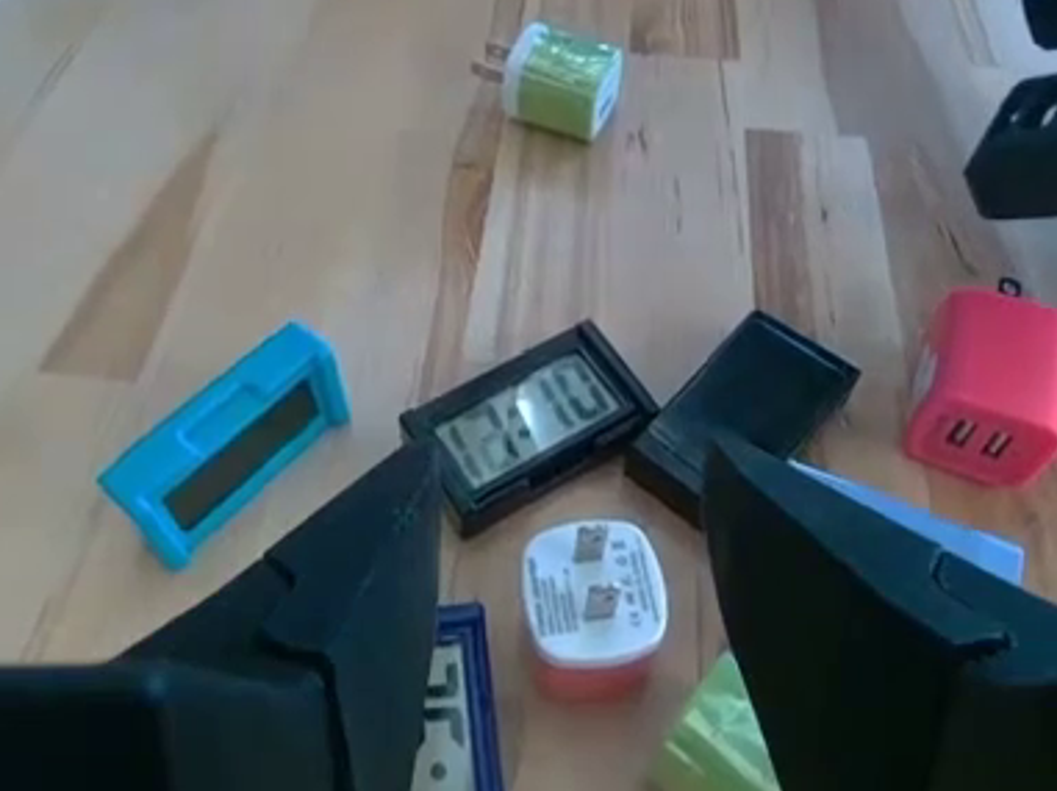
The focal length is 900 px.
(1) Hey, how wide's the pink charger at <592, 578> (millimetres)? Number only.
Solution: 30
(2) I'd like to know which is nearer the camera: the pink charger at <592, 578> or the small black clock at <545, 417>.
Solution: pink charger
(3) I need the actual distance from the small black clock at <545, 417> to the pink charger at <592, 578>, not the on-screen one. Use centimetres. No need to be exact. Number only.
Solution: 6
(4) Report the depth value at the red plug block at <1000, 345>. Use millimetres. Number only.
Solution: 233
